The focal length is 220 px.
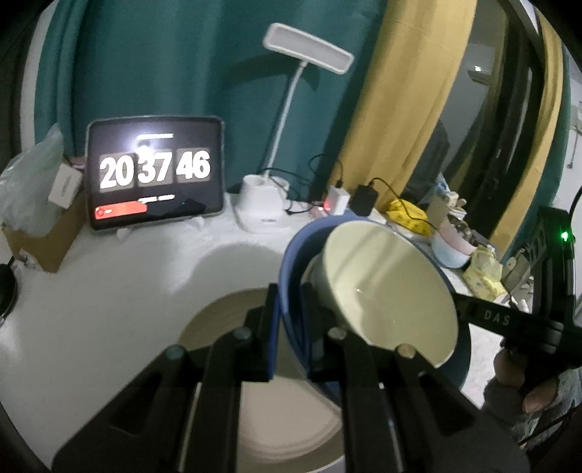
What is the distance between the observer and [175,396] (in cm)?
4.8

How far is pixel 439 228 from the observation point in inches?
18.03

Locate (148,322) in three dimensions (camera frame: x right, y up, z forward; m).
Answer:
(-0.157, -0.098, 0.199)

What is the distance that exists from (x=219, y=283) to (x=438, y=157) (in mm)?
1363

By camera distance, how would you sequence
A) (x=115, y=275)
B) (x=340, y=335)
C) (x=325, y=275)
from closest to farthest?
(x=340, y=335), (x=325, y=275), (x=115, y=275)

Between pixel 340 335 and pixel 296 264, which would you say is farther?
pixel 296 264

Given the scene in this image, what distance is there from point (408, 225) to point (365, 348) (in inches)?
21.01

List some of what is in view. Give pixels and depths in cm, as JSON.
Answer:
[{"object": "big cream plate", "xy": [218, 320], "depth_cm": 19.8}, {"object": "blue bowl", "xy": [291, 262], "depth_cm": 13.4}, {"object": "white lamp", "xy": [307, 47], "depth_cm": 25.0}, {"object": "tablet", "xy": [155, 178], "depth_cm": 30.0}, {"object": "cream bowl", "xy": [386, 287], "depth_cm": 17.8}]

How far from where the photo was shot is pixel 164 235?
0.312m

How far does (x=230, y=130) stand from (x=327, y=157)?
0.231 metres

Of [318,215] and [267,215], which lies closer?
[267,215]

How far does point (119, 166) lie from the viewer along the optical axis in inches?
10.09

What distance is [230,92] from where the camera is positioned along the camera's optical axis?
333 mm

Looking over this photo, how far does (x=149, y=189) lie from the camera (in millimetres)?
296

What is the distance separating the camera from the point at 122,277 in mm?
227

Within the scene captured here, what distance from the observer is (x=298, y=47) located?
0.246m

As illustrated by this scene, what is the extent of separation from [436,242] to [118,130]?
68.5cm

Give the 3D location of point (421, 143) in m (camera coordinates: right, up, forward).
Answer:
(0.325, 0.224, 0.448)
